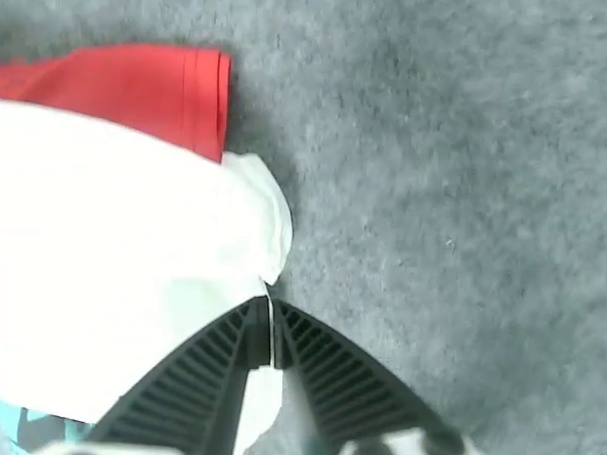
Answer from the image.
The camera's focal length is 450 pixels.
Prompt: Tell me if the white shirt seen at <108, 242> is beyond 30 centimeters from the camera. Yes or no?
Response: No

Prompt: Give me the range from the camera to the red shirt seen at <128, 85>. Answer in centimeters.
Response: 21.6 centimeters or so.

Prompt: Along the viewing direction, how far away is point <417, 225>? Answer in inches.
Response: It's roughly 9.8 inches from the lens.

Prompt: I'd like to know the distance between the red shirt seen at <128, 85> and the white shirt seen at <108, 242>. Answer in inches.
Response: Roughly 3.4 inches.

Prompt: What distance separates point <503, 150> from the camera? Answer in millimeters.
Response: Around 242 millimeters.

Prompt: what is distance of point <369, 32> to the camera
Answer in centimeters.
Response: About 24.1 centimeters from the camera.

